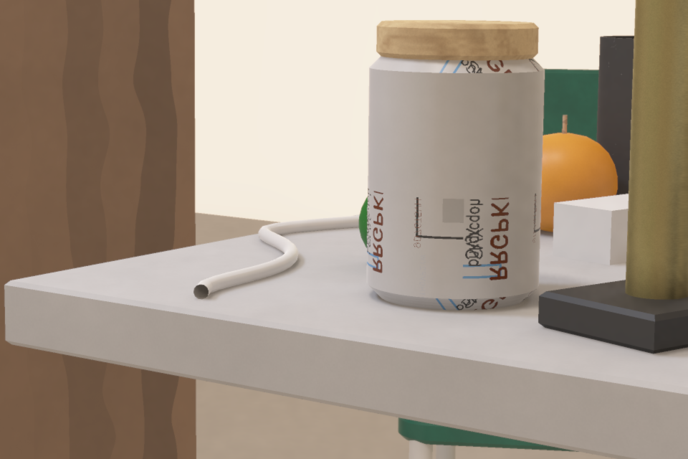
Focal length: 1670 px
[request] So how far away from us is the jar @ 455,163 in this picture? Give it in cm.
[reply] ~69.2 cm.
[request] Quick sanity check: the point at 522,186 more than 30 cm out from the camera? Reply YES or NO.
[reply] YES.
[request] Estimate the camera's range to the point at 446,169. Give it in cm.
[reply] ~69.3 cm.
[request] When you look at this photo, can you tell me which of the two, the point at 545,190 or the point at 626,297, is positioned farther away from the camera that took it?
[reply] The point at 545,190.
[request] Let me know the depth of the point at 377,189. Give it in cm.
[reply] ~71.5 cm.
